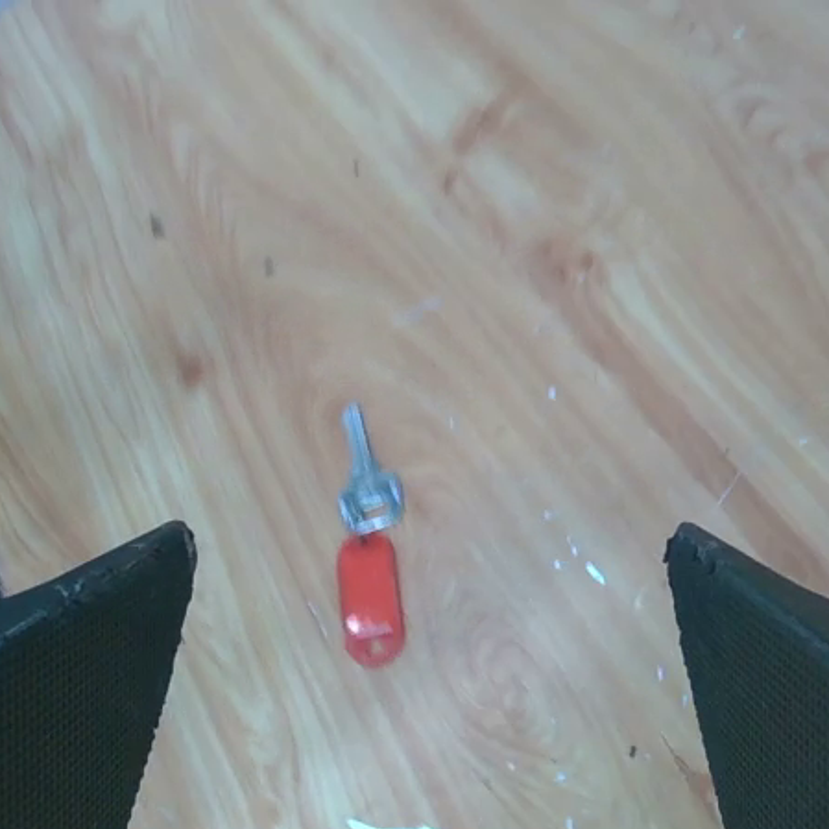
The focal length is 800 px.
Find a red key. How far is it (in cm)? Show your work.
Location: (366, 558)
Edges: (364, 536), (377, 667)
Apparent size = sqrt((377 - 364)^2 + (667 - 536)^2) = 132 px
Actual size ≈ 4.7 cm
Depth = focal length * actual size / apparent size = 800 * 4.7 / 132 = 28.5 cm
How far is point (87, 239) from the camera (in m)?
0.400
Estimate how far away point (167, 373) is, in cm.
35.3
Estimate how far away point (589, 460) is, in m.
0.286
